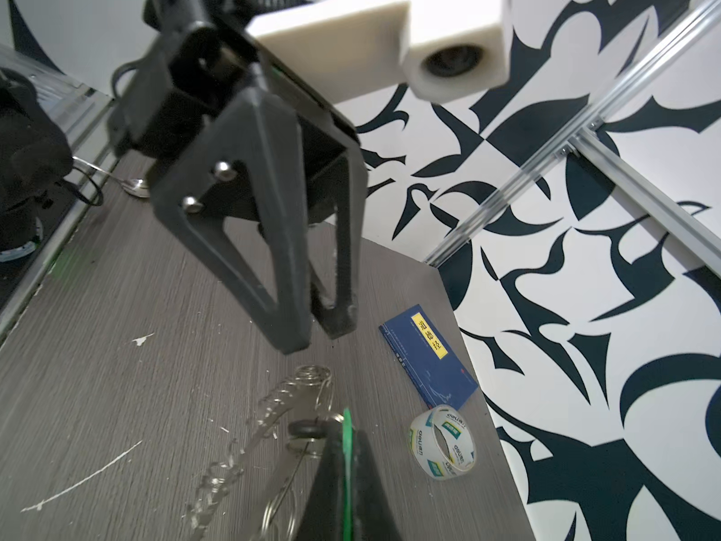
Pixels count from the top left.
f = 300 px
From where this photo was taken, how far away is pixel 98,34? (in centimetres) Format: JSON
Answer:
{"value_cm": 43.6}
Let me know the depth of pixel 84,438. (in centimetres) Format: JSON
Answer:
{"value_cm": 25.1}
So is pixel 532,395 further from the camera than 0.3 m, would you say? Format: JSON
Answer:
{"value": true}
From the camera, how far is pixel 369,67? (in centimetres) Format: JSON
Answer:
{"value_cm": 12.0}
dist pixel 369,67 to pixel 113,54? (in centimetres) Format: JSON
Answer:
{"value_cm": 56.5}
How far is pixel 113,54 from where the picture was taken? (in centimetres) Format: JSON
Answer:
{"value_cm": 45.6}
